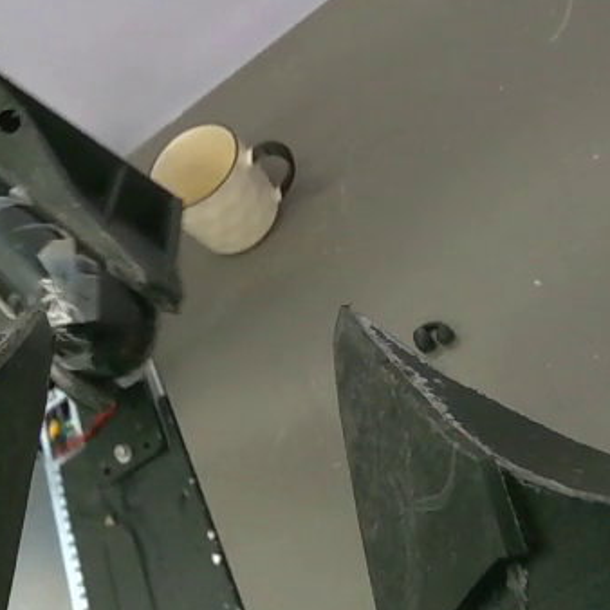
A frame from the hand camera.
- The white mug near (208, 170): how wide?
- About 114 mm
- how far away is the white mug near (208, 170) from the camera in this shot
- About 604 mm
